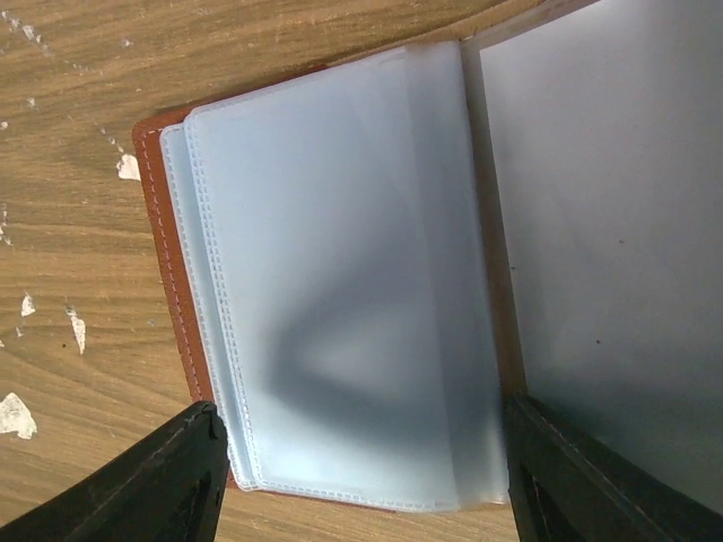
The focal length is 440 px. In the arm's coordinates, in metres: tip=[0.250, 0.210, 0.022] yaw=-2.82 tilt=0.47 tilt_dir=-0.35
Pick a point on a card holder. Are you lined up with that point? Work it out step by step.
Card holder: at (340, 283)
Spot straight below the gripper: (371, 417)
Error right in the picture: about -0.007 m
Error up in the picture: about 0.030 m
Picture right, in the arm's axes = (cos(yaw), sin(yaw)) = (cos(-2.82), sin(-2.82)) = (-0.949, -0.316)
Picture up, in the arm's axes = (-sin(yaw), cos(yaw)) = (0.316, -0.949)
Move = error right * picture right + error up * picture up = -0.007 * (-0.949, -0.316) + 0.030 * (0.316, -0.949) = (0.016, -0.026) m
Target = tip + move = (0.250, 0.210) + (0.016, -0.026) = (0.266, 0.184) m
Distance to move = sqrt(0.016^2 + (-0.026)^2) = 0.031 m
Lined up (within 0.02 m)? 0.031 >= 0.02, so no
